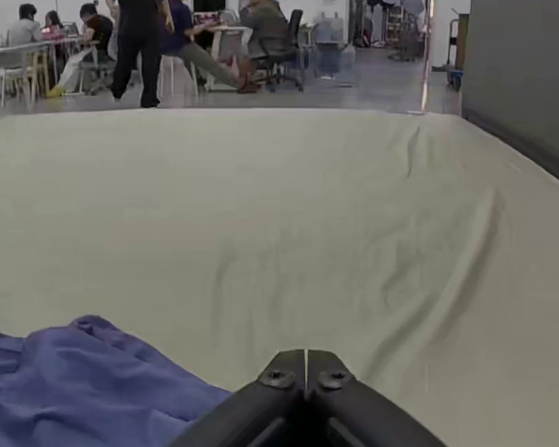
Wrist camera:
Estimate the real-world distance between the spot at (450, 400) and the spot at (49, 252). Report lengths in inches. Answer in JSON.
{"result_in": 21.3}

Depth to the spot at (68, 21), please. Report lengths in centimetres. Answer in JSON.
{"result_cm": 606.2}

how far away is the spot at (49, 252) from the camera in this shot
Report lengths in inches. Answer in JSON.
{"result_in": 20.4}

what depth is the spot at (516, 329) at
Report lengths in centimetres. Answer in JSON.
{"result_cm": 37.5}

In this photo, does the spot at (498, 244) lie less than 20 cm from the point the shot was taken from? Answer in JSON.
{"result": false}

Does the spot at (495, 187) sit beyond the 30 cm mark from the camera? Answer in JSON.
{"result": true}

